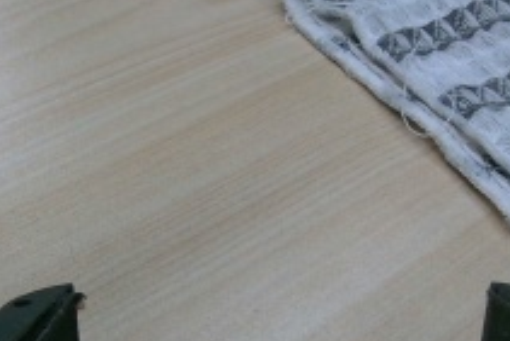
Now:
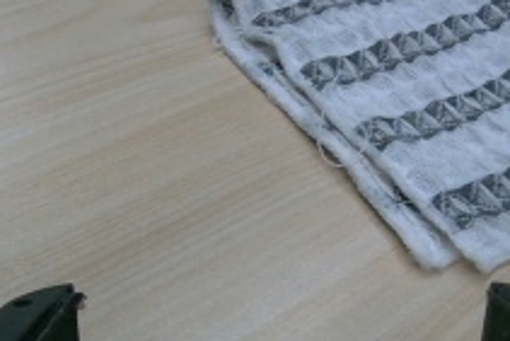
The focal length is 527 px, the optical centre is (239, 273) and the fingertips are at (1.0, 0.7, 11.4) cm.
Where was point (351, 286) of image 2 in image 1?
[449, 254]
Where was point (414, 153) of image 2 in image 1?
[502, 120]
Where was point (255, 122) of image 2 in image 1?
[335, 96]
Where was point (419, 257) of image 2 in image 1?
out of view
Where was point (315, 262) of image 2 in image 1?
[411, 231]
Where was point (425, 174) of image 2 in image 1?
out of view
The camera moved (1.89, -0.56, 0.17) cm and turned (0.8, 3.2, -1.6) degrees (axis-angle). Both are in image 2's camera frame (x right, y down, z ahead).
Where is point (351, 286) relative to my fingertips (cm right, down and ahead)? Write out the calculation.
Same point in image 1: (449, 254)
Lens distortion: small
Corrected for the turn = (449, 254) rotated by (-0.8, -3.2, 1.6) degrees = (416, 267)
Shift in x = 416 − 351 = 65 px
Pixels from centre = 416 − 239 = 177 px
Depth = (focal length × move right − pixels from centre × move ahead) / shift = (527 × 1.89 − 177 × 0.17) / 65 = (996.03 − 30.09) / 65 = 965.94 / 65 = 14.9 cm
Right of the camera = (x − centre x) × depth / focal length = (351 − 239) × 14.9 / 527 = 3.2 cm
Down from the camera = (y − centre y) × depth / focal length = (286 − 273) × 14.9 / 527 = 0.4 cm
From the fingertips = (right, down, depth) − fingertips = (3.2, 0.4, 14.9) − (1.0, 0.7, 11.4) = (2.2, -0.3, 3.5) cm
Between the fingers? no
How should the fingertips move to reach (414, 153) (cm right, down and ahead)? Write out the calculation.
Same point in image 1: (502, 120)
Lens distortion: small
Corrected for the turn = (502, 120) rotated by (-0.8, -3.2, 1.6) degrees = (469, 139)
Shift in x = 469 − 414 = 55 px
Pixels from centre = 469 − 239 = 230 px
Depth = (focal length × move right − pixels from centre × move ahead) / shift = (527 × 1.89 − 230 × 0.17) / 55 = (996.03 − 39.1) / 55 = 956.93 / 55 = 17.4 cm
Right of the camera = (x − centre x) × depth / focal length = (414 − 239) × 17.4 / 527 = 5.8 cm
Down from the camera = (y − centre y) × depth / focal length = (153 − 273) × 17.4 / 527 = -4.0 cm
From the fingertips = (right, down, depth) − fingertips = (5.8, -4.0, 17.4) − (1.0, 0.7, 11.4) = (4.8, -4.7, 6.0) cm
Between the fingers? no
